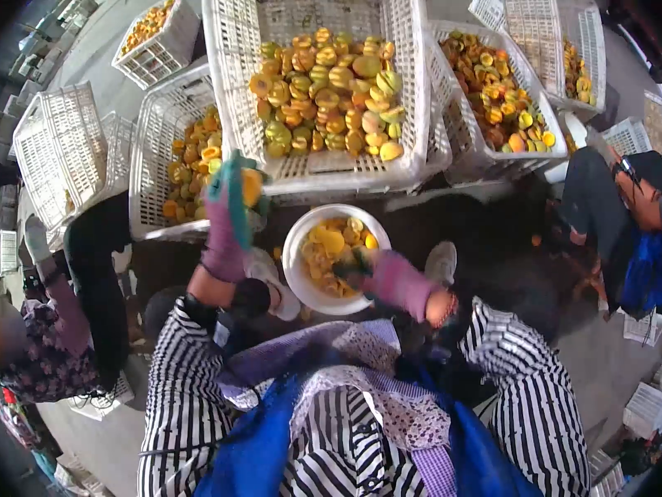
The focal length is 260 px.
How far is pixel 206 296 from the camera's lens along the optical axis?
0.290 meters

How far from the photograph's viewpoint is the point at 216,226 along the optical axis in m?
0.284

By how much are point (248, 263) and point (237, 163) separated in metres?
0.560

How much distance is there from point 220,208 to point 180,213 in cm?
56.2

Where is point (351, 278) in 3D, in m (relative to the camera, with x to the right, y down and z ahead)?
(0.027, 0.039, 0.334)

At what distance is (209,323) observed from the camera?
290mm

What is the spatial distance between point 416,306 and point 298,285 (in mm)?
365

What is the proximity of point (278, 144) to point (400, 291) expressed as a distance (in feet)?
1.515

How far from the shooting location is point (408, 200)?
811 mm

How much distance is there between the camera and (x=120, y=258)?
0.855 meters

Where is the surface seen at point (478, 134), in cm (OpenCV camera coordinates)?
(36.0, -27.9, 49.9)

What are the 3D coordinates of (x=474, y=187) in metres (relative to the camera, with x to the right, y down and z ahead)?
(0.505, -0.214, 0.778)

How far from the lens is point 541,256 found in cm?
74.4

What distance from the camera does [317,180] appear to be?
18.59 inches

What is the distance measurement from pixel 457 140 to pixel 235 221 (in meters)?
0.644

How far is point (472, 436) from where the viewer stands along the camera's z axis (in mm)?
166

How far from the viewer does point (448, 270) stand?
0.711 m
